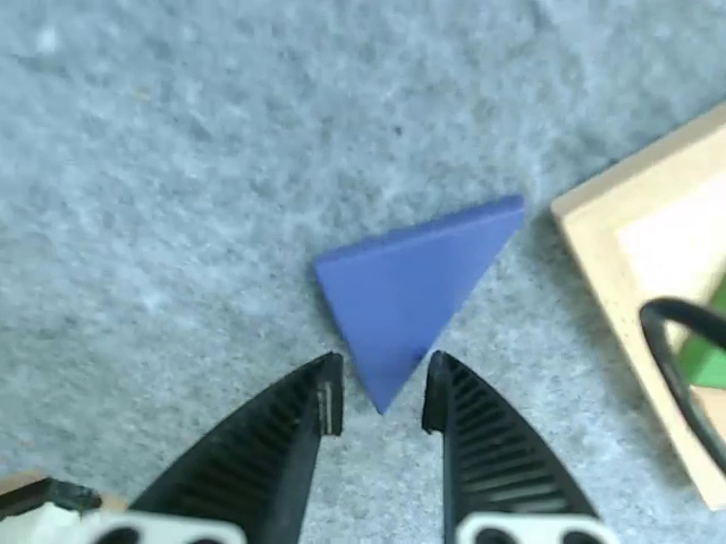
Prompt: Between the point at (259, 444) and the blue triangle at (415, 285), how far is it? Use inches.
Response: 1.8

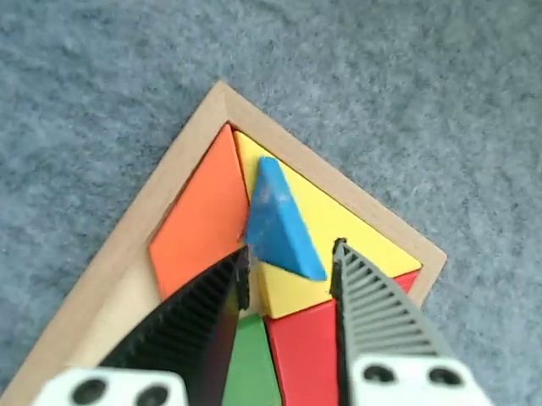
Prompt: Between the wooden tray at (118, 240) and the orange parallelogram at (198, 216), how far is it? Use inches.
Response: 1.0

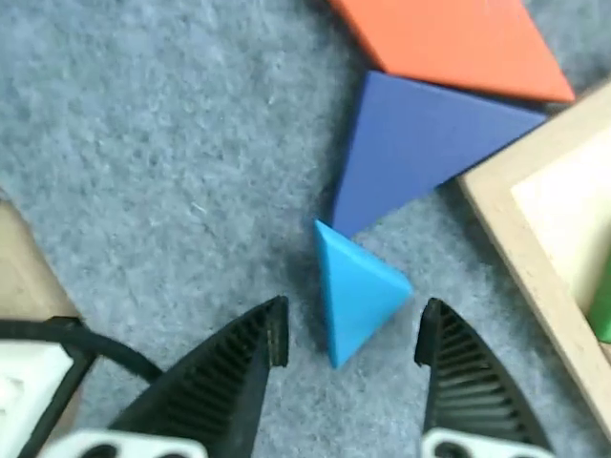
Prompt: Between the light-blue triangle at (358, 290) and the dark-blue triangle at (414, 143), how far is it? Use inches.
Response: 1.6

